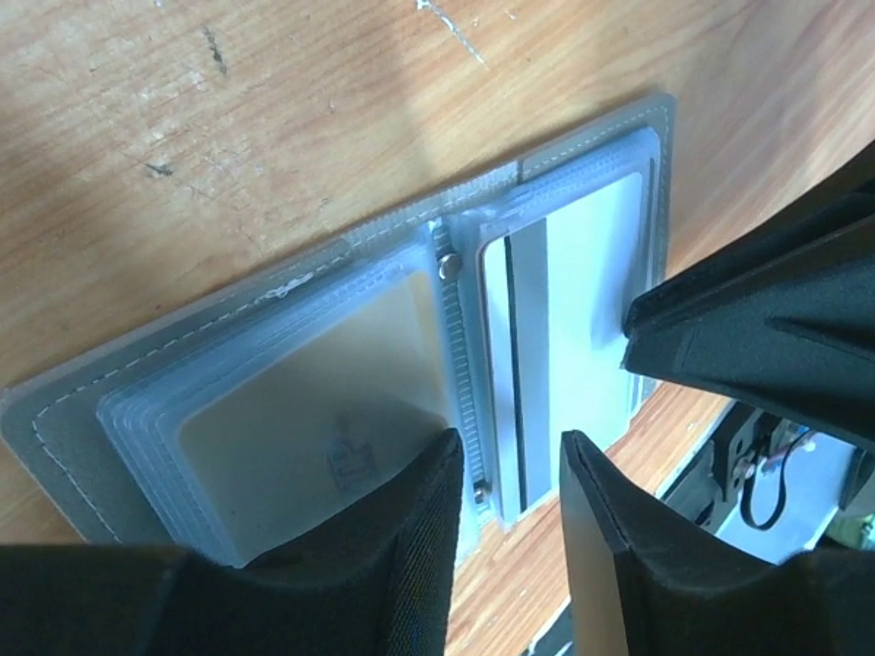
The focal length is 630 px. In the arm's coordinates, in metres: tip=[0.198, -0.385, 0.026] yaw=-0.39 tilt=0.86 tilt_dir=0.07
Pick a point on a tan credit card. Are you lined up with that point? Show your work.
Tan credit card: at (303, 417)
Spot straight below the gripper: (495, 428)
Error right in the picture ≈ -0.046 m
Error up in the picture ≈ 0.027 m
Picture right, in the arm's axes = (cos(yaw), sin(yaw)) = (cos(-0.39), sin(-0.39)) = (0.925, -0.380)
Picture up, in the arm's axes = (-sin(yaw), cos(yaw)) = (0.380, 0.925)
Move = error right × picture right + error up × picture up = -0.046 × (0.925, -0.380) + 0.027 × (0.380, 0.925) = (-0.032, 0.042) m
Goal = tip + move = (0.198, -0.385) + (-0.032, 0.042) = (0.166, -0.343) m
Distance to move = √((-0.032)² + 0.042²) = 0.053 m
Lined up (within 0.02 m)? 0.053 ≥ 0.02, so no
